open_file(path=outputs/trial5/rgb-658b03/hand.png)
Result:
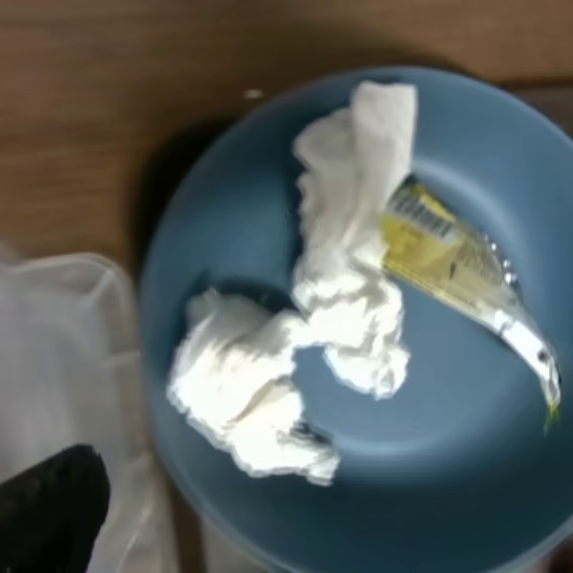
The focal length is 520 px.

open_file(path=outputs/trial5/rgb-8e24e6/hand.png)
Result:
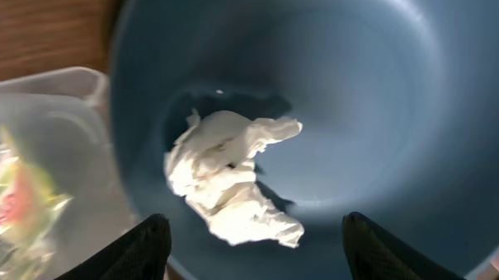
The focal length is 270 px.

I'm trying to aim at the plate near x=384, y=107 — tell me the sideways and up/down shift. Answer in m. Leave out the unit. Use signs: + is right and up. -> 0.081, 0.014
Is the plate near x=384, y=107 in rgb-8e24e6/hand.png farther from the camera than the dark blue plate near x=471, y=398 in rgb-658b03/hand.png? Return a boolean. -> false
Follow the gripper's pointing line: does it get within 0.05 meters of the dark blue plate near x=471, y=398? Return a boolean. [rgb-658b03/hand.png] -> false
